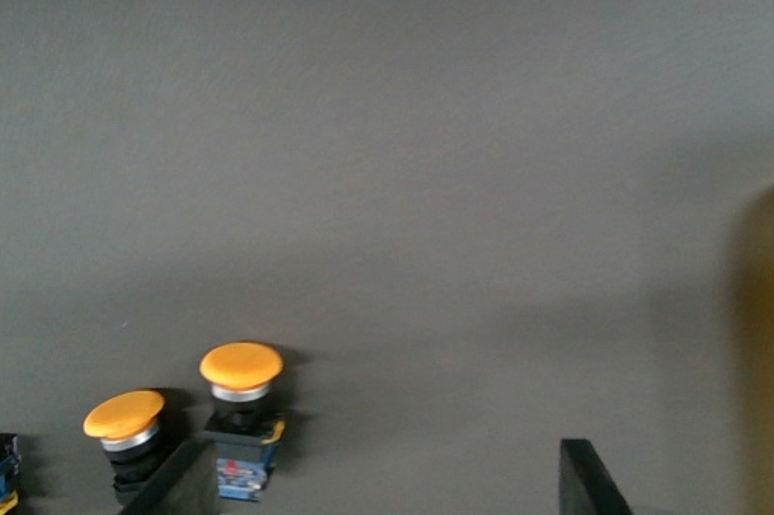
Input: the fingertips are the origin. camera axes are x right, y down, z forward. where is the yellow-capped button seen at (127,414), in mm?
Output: (-141, 25, 142)
